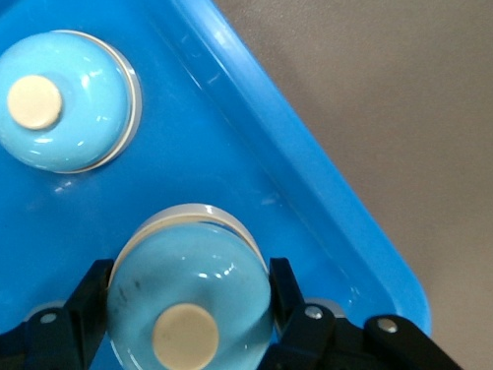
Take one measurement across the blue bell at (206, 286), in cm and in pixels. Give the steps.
Actual size ~ 5.5 cm
Opposite edges: (107, 286), (270, 286)
Size in the image = 270 - 107 = 163 px
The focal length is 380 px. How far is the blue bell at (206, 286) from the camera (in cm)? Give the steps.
Depth = focal length * actual size / size in the image = 380 * 5.5 / 163 = 12.8 cm
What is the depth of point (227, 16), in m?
0.18
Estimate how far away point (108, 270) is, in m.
0.15
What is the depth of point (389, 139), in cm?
18.6
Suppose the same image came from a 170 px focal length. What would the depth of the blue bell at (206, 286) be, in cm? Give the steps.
Depth = focal length * actual size / size in the image = 170 * 5.5 / 163 = 5.7 cm
